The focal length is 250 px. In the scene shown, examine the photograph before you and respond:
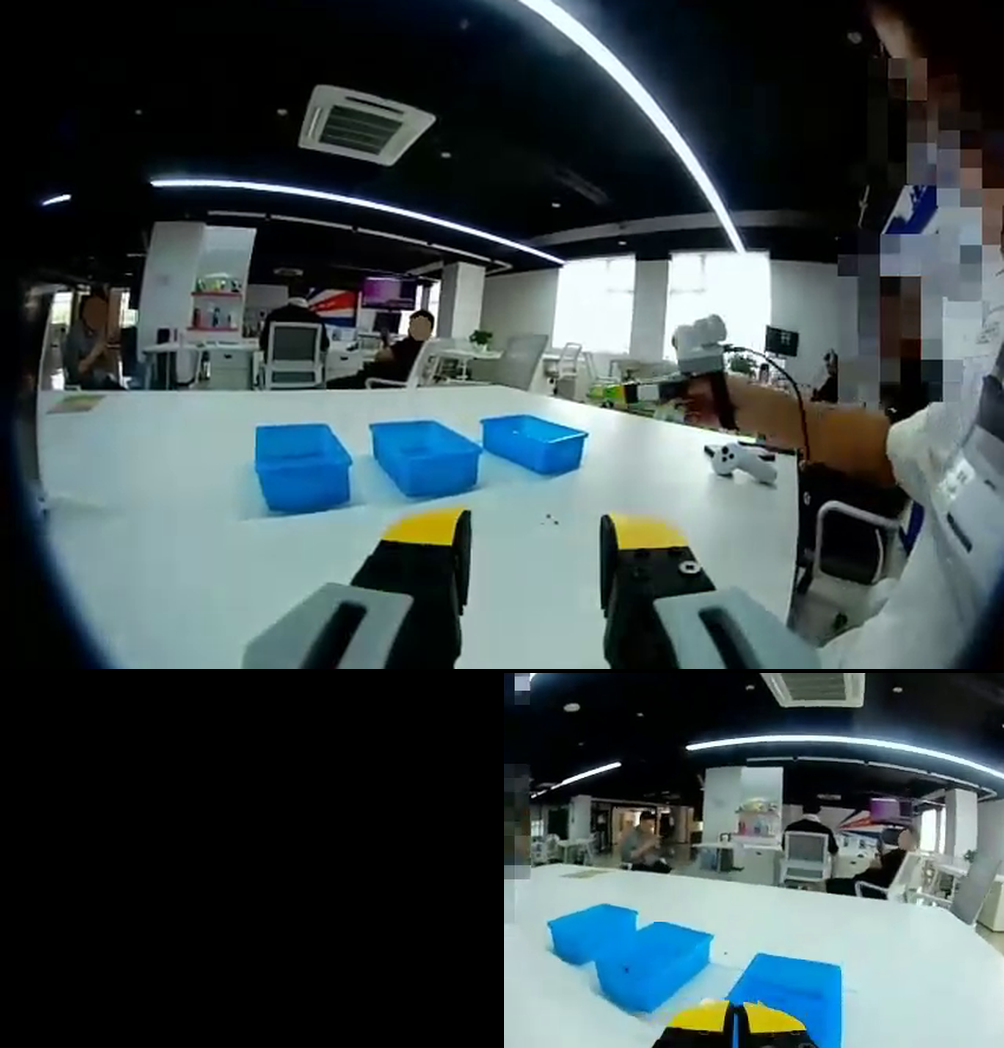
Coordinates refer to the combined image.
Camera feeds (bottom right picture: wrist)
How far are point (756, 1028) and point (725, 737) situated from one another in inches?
158.58

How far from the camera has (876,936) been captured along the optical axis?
1.761 feet

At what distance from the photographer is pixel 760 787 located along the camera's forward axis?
4.02 meters

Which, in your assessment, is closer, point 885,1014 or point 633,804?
point 885,1014

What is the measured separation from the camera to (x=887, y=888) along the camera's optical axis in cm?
177.5

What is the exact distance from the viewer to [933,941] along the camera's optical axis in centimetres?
50.0

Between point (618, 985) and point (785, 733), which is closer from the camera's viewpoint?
point (618, 985)

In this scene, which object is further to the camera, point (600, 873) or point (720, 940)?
point (600, 873)

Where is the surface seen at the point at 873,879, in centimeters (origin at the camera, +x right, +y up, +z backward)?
(100.7, -14.2, -193.6)

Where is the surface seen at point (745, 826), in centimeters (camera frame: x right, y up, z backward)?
(-13.8, 54.2, -401.5)

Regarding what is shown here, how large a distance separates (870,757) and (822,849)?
278.9 cm

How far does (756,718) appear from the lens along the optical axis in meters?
2.92

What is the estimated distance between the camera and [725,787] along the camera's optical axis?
15.396 feet

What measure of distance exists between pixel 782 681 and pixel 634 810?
363.4 cm

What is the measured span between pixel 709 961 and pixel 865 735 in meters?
3.69

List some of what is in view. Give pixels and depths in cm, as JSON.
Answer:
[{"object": "bins", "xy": [647, 962], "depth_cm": 36.8}]

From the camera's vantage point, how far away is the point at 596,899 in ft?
2.27

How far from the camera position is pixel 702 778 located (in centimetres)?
473.7
